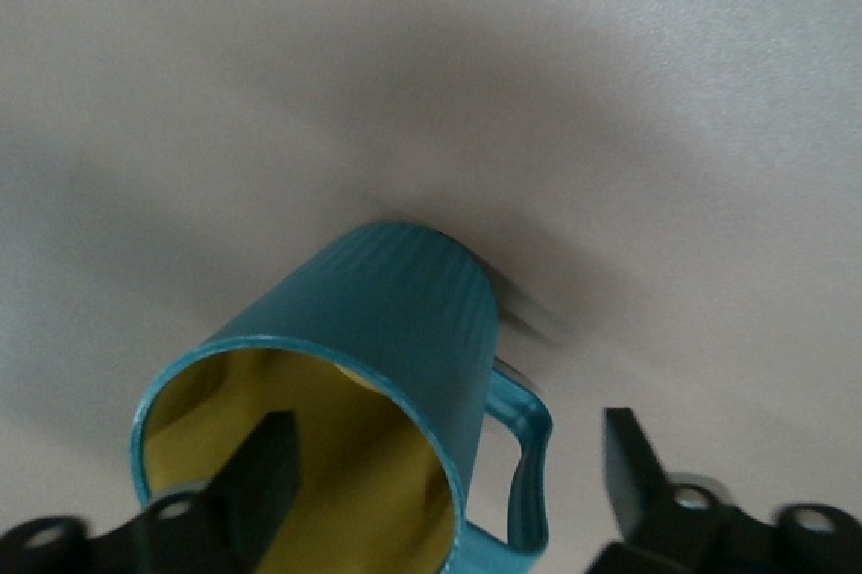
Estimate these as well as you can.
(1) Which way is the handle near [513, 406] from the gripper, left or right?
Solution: right
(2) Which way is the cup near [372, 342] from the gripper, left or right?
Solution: left
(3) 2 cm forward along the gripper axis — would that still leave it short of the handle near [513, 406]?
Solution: yes
